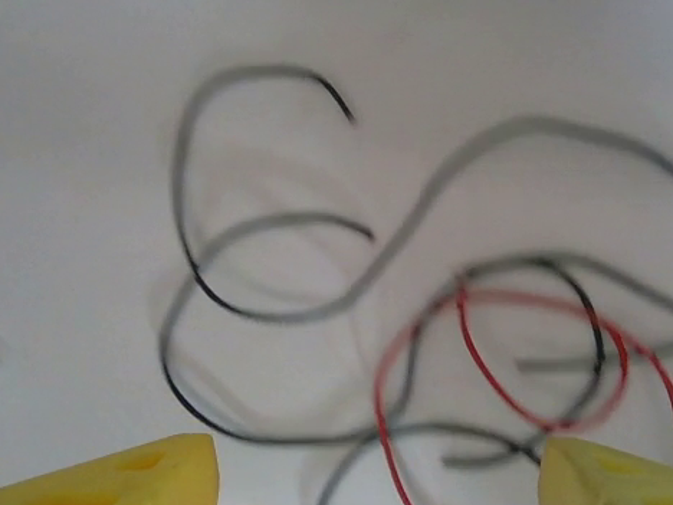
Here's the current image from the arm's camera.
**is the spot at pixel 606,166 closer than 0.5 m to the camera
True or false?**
true

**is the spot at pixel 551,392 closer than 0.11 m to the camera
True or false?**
false

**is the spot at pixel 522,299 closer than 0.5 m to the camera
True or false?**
true

